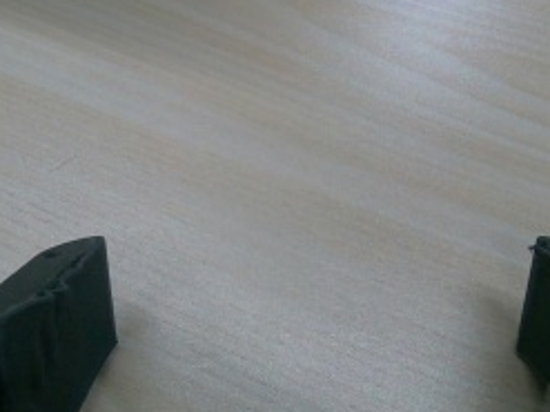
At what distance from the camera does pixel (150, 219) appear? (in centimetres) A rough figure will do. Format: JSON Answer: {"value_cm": 12}
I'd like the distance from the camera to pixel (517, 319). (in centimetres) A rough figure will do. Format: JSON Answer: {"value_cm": 11}
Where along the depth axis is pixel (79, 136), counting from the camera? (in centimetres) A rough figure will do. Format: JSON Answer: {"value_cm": 13}
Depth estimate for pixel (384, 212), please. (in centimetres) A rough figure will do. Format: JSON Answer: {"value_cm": 12}
